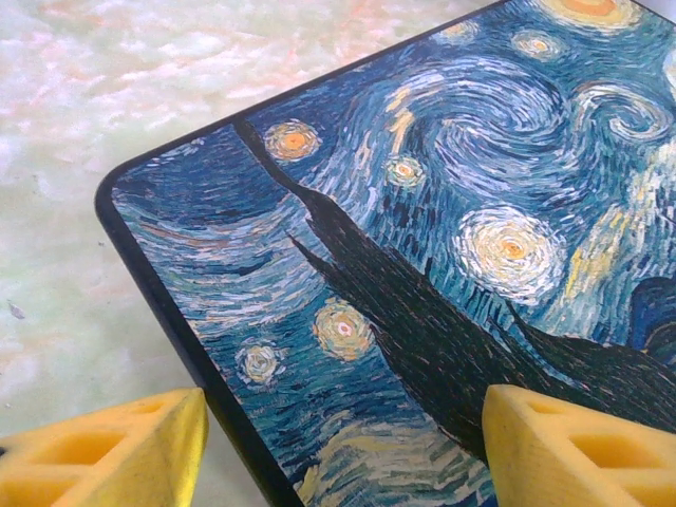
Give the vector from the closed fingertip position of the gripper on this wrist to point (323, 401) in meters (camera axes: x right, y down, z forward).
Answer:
(-0.007, 0.029, 0.069)

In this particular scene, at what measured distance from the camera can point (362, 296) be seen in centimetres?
18.8

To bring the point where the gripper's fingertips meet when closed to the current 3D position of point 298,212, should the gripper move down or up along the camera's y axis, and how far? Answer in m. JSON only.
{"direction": "up", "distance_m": 0.050}

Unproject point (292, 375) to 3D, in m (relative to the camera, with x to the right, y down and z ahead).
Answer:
(-0.019, 0.050, 0.169)

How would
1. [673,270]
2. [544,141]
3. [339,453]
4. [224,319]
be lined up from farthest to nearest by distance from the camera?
1. [544,141]
2. [673,270]
3. [224,319]
4. [339,453]

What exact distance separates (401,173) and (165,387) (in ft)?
0.51

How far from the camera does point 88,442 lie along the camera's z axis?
0.232ft

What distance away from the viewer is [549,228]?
212 mm

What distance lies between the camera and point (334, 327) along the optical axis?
0.18m

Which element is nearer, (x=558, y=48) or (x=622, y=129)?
(x=622, y=129)

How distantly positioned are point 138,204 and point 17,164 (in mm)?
79

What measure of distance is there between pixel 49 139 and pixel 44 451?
0.22 metres

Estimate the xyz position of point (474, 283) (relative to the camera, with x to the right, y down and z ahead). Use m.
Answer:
(0.064, 0.014, 0.194)

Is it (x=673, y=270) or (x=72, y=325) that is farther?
(x=673, y=270)

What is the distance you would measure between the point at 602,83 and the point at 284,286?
24.5cm

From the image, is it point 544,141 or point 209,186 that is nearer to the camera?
point 209,186

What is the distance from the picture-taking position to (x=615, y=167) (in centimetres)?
23.4

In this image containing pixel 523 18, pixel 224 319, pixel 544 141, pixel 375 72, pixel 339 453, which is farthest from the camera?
pixel 523 18

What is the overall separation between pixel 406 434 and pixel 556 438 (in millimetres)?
101

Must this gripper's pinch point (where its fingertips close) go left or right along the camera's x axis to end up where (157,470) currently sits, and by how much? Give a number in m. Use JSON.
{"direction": "left", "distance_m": 0.033}

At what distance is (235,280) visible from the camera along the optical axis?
188 mm

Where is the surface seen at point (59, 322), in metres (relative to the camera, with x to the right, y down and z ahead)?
(-0.123, 0.031, 0.181)

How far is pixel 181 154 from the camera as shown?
0.730ft

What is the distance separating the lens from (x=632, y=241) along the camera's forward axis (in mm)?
210

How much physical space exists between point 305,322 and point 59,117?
19.4 cm

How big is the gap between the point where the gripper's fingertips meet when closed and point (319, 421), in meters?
0.07

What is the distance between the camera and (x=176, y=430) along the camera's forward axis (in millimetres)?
79
